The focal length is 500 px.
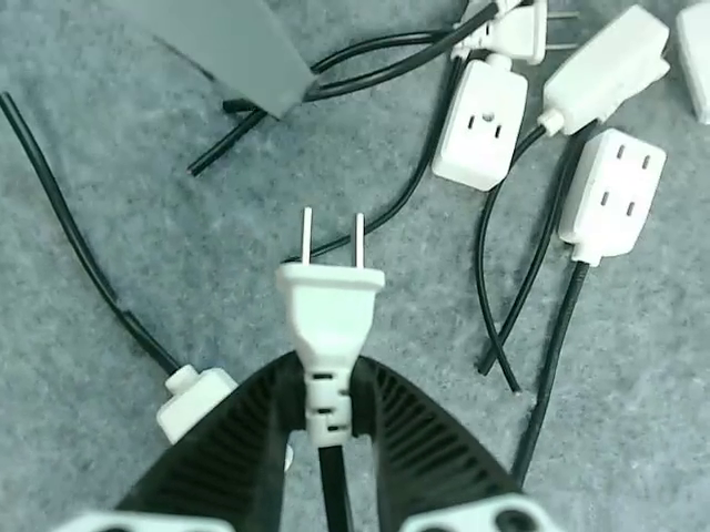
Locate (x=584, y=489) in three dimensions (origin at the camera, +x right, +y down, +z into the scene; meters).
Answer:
(0.092, 0.095, 0.214)

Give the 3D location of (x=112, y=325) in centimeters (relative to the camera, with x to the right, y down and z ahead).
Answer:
(-10.3, 2.4, 20.4)

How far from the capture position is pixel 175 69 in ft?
0.71

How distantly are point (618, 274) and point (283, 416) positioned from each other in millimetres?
180

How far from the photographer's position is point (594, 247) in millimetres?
213

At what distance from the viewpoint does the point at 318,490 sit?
0.673 feet

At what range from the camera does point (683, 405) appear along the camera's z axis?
22.3 cm

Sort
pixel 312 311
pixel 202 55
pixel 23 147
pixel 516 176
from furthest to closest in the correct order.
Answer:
pixel 516 176, pixel 23 147, pixel 312 311, pixel 202 55

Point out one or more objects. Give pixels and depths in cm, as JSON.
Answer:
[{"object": "sockets", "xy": [480, 121], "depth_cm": 20.8}, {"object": "plug", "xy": [331, 303], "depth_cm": 11.4}]

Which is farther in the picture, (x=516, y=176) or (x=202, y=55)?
(x=516, y=176)

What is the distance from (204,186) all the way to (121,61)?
0.07 meters

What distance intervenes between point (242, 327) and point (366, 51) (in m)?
0.13

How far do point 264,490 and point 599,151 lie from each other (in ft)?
0.64

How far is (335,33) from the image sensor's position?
0.23m

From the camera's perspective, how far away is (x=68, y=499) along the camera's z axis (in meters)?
0.20

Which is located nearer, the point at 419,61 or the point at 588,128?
the point at 419,61

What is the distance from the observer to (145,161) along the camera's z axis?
8.31 inches

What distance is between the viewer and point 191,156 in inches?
8.38
